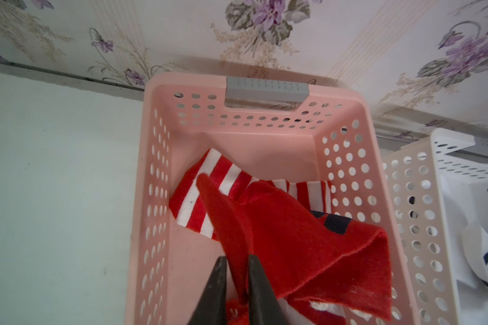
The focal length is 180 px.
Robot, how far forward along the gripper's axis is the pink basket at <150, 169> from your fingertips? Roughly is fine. 6 centimeters forward.
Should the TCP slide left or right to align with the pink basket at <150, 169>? Should be left.
